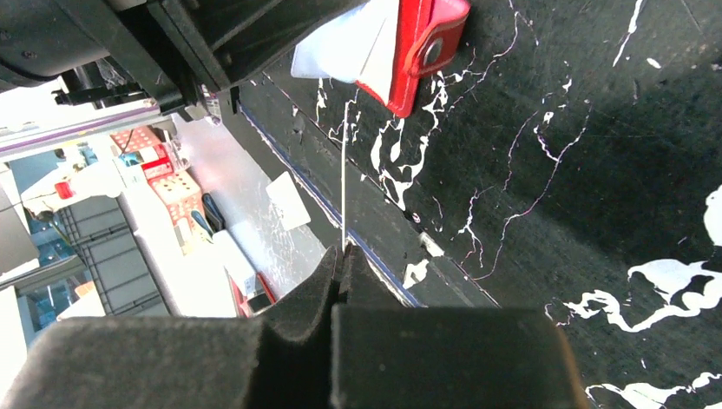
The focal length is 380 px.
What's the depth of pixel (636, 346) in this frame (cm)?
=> The camera is 14.8 cm from pixel (636, 346).
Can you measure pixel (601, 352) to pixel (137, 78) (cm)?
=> About 21.8 cm apart.
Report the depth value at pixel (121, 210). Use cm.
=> The depth is 256.3 cm.
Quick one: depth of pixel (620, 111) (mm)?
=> Approximately 122 mm.
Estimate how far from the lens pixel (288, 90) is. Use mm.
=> 304 mm, roughly.
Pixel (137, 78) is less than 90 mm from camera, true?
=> no
